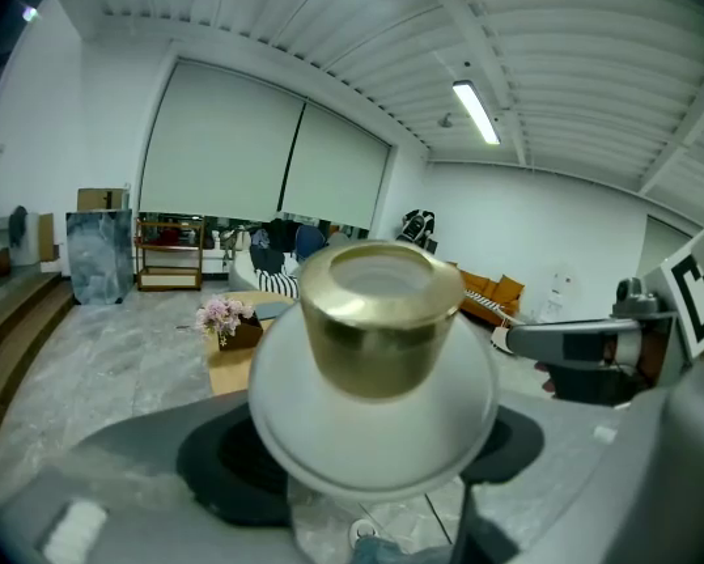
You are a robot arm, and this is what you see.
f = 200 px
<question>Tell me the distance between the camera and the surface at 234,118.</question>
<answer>1.71 m</answer>
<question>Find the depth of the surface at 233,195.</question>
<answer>2.09 m</answer>
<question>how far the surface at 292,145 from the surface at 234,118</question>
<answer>0.79 m</answer>
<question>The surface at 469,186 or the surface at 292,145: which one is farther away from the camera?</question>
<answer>the surface at 469,186</answer>
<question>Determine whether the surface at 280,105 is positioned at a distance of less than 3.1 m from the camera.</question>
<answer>yes</answer>
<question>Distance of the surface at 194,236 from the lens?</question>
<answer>1.90 m</answer>
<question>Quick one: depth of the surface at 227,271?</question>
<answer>2.16 m</answer>
